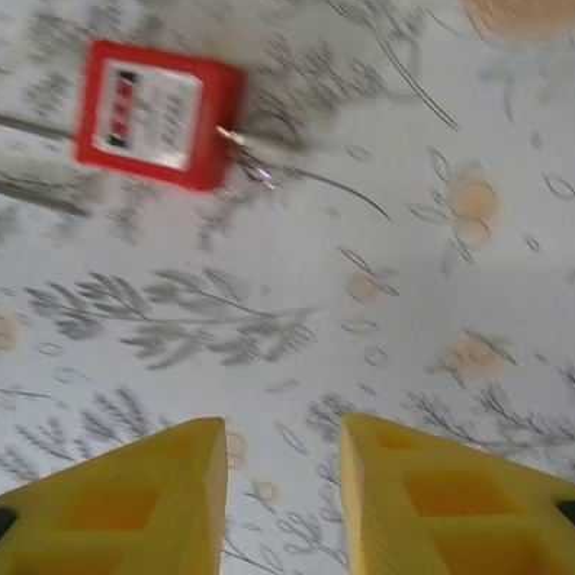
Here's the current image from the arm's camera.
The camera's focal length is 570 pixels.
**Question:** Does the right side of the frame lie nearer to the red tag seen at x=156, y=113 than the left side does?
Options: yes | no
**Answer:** no

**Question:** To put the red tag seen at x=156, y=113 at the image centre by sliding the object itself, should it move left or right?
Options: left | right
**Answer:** right

